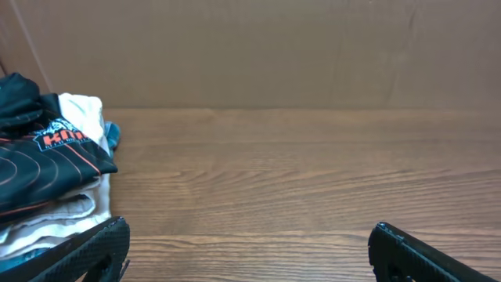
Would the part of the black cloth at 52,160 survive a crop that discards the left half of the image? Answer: No
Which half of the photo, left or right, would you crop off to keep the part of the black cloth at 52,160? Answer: Right
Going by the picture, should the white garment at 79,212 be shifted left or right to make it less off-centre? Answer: Right
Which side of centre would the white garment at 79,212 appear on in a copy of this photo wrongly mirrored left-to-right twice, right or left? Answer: Left
